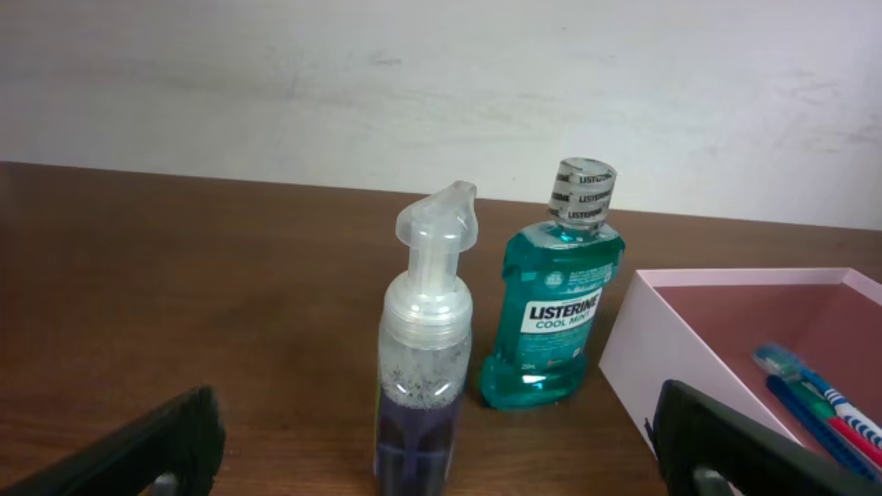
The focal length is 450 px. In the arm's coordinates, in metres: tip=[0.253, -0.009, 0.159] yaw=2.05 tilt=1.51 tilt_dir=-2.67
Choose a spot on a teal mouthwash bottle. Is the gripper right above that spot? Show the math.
Teal mouthwash bottle: pixel (565, 250)
Spot straight below the gripper: below the image
Error right in the image ≈ 0.071 m
Error up in the image ≈ 0.148 m
Image right, in the arm's axes = (cos(yaw), sin(yaw)) = (cos(2.05), sin(2.05)) = (-0.461, 0.887)
Image up, in the arm's axes = (-sin(yaw), cos(yaw)) = (-0.887, -0.461)
Move = error right * image right + error up * image up = 0.071 * (-0.461, 0.887) + 0.148 * (-0.887, -0.461) = (-0.164, -0.005) m
Goal = tip + move = (0.253, -0.009) + (-0.164, -0.005) = (0.089, -0.014) m
Length of the move = sqrt((-0.164)^2 + (-0.005)^2) = 0.164 m
Lined up (within 0.02 m)? 0.164 >= 0.02, so no
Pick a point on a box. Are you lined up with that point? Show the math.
Box: pixel (703, 314)
Spot straight below the gripper: below the image
Error right in the image ≈ 0.206 m
Error up in the image ≈ 0.199 m
Image right, in the arm's axes = (cos(yaw), sin(yaw)) = (cos(2.05), sin(2.05)) = (-0.461, 0.887)
Image up, in the arm's axes = (-sin(yaw), cos(yaw)) = (-0.887, -0.461)
Move = error right * image right + error up * image up = 0.206 * (-0.461, 0.887) + 0.199 * (-0.887, -0.461) = (-0.271, 0.091) m
Goal = tip + move = (0.253, -0.009) + (-0.271, 0.091) = (-0.018, 0.082) m
Length of the move = sqrt((-0.271)^2 + 0.091^2) = 0.286 m
Lined up (within 0.02 m)? 0.286 >= 0.02, so no
